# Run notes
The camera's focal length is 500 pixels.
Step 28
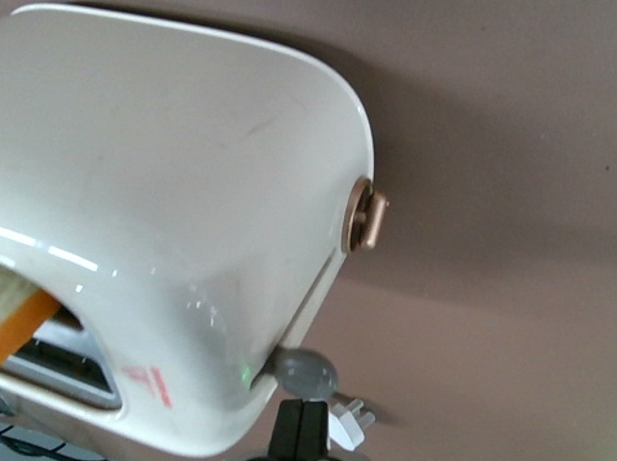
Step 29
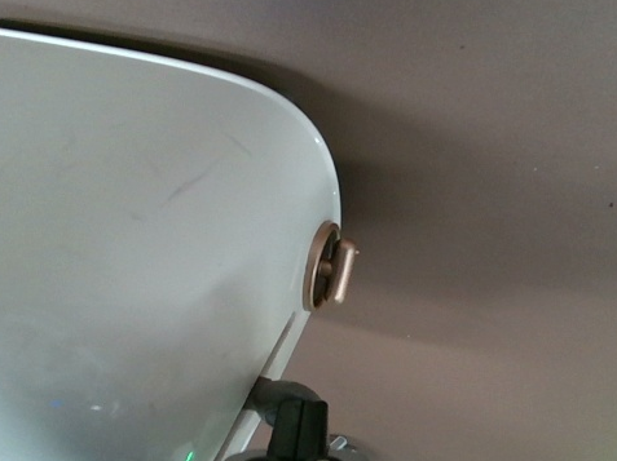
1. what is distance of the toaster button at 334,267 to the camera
~0.211 meters
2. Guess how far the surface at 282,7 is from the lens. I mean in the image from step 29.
~0.195 meters
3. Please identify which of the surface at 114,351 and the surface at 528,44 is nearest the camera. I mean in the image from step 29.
the surface at 114,351
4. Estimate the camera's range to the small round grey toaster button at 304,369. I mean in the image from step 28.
~0.174 meters
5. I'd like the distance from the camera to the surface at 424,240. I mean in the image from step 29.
~0.241 meters
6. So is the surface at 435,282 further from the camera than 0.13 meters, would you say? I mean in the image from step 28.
yes
